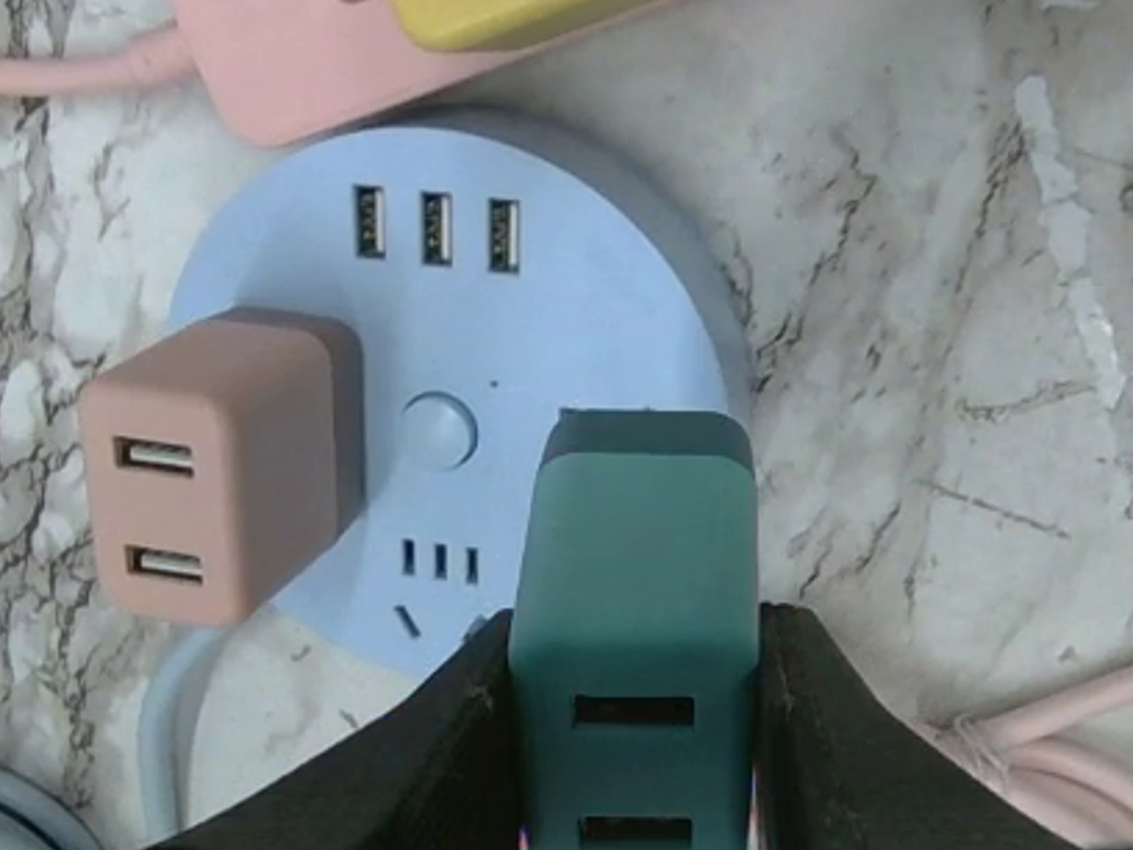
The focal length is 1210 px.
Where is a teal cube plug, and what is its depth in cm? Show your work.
Pixel: (631, 648)
Edge pixels: (509, 650), (756, 650)
Size in the image = 756 - 509 = 247 px
Physical size ≈ 2.5 cm
Depth = focal length · physical size / size in the image = 1210 · 2.5 / 247 = 12.2 cm
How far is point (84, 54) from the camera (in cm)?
23.1
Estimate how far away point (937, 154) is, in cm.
21.6
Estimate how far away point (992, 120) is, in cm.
21.3
